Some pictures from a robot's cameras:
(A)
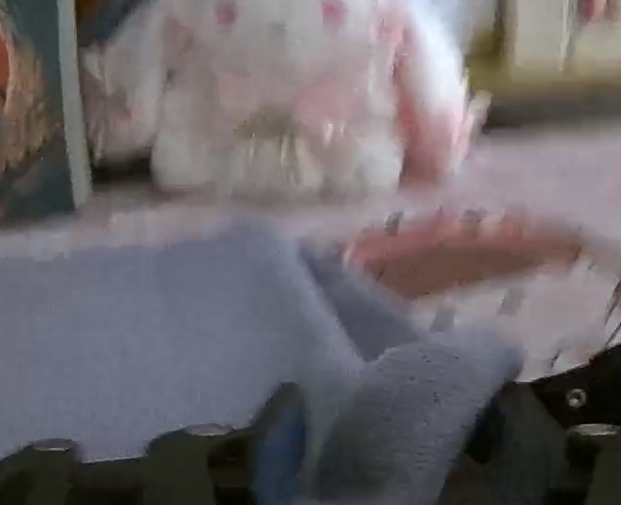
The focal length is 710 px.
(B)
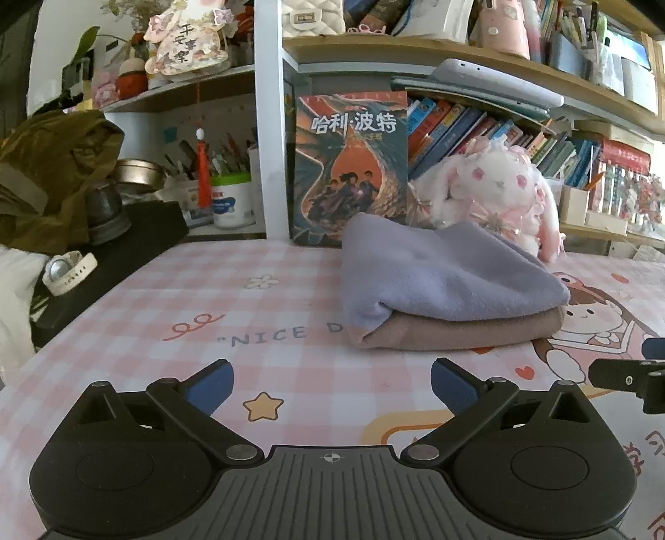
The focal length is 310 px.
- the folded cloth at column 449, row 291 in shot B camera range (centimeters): 21.0
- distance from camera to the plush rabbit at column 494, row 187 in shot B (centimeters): 36.3
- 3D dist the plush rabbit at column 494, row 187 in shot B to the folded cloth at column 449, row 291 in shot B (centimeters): 24.6
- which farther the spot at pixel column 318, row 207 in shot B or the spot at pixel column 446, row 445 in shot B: spot at pixel column 318, row 207 in shot B
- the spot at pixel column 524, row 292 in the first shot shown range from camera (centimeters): 33.6
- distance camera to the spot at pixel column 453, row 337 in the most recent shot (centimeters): 21.9
